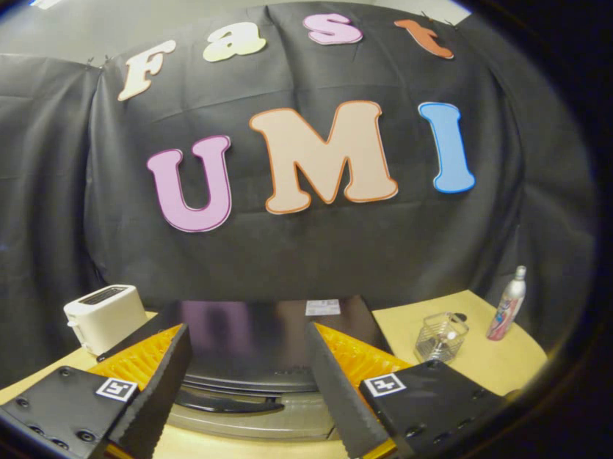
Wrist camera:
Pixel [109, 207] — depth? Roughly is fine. Estimated at 64 centimetres.
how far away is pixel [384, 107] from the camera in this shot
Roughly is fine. 56 centimetres, roughly.
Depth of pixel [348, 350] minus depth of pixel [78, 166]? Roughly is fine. That's about -46 centimetres.
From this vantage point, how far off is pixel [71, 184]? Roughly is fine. Around 54 centimetres.
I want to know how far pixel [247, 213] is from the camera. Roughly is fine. 63 centimetres, roughly.
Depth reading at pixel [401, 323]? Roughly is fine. Roughly 55 centimetres from the viewpoint.
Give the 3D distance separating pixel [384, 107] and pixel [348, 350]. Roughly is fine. approx 68 centimetres
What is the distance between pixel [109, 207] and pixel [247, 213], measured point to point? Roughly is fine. Around 53 centimetres.
